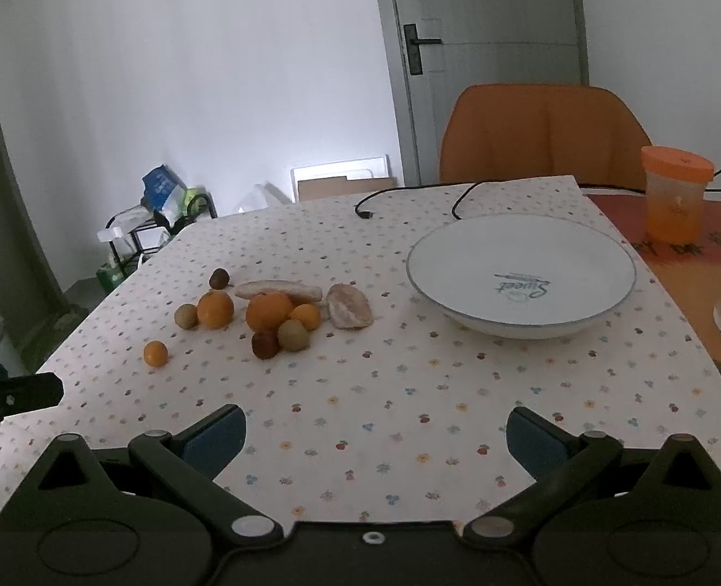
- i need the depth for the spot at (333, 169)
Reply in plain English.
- The depth of the spot at (333, 169) is 180.5 centimeters.
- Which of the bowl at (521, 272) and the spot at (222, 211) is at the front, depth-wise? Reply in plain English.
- For the bowl at (521, 272) versus the spot at (222, 211), closer to the camera is the bowl at (521, 272).
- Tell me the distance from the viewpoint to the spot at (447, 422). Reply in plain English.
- The camera is separated from the spot at (447, 422) by 24.7 centimeters.
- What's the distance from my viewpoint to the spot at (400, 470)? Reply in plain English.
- The spot at (400, 470) sits 22.3 centimeters from the camera.
